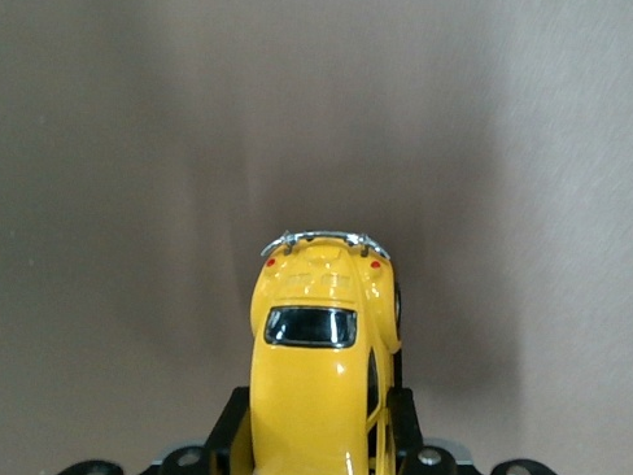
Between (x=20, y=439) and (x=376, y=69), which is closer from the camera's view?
(x=376, y=69)

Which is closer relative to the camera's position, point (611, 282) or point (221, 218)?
point (611, 282)

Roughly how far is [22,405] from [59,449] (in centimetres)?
2.4

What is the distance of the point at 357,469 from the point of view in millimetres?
138

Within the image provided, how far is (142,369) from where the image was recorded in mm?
201

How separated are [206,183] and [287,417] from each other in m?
0.085

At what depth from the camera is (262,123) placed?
170 millimetres

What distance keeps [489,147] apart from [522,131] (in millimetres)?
11

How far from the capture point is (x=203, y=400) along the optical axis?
196 millimetres

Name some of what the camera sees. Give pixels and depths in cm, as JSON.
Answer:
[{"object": "yellow beetle car", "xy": [322, 395], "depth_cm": 13.8}]

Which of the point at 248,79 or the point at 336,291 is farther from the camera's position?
the point at 248,79

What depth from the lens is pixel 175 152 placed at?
180 mm

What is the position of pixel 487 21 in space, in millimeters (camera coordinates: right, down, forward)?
(52, -66, 147)

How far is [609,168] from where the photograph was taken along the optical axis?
0.146 m

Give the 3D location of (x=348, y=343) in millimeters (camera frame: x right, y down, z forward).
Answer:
(9, 29, 138)

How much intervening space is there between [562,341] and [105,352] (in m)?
0.169

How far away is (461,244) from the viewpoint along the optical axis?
161 mm

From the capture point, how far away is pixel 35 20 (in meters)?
0.185
